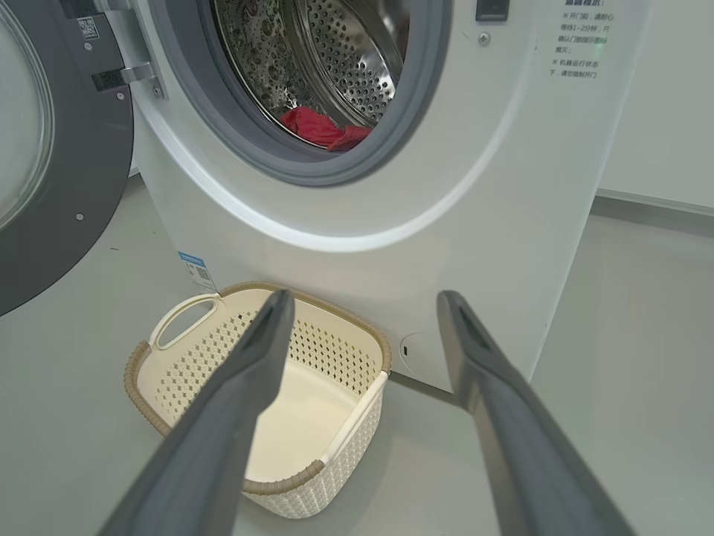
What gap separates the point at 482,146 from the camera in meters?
0.31

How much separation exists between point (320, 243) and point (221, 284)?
242 millimetres

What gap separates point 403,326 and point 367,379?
0.09 meters

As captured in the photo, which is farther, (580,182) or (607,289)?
(607,289)

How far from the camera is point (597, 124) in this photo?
0.26m

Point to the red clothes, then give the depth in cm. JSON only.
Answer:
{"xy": [321, 130], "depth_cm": 46.4}

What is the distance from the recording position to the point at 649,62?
0.65 m

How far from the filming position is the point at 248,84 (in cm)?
48.2

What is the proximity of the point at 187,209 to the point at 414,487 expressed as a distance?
0.48 meters

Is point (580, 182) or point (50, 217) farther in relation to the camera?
point (50, 217)

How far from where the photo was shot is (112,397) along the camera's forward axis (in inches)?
21.69

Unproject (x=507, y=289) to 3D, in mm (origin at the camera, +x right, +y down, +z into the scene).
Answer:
(147, 21, 357)

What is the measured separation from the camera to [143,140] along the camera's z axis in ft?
1.59

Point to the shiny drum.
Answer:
(358, 66)

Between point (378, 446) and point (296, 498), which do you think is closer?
point (296, 498)

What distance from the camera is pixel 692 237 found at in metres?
0.77

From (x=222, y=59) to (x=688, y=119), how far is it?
80.1 centimetres

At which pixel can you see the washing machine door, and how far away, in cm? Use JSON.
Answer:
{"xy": [91, 187], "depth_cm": 40.9}

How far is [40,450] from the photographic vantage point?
47.8 cm

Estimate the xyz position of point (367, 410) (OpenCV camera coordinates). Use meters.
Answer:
(0.010, 0.143, 0.353)
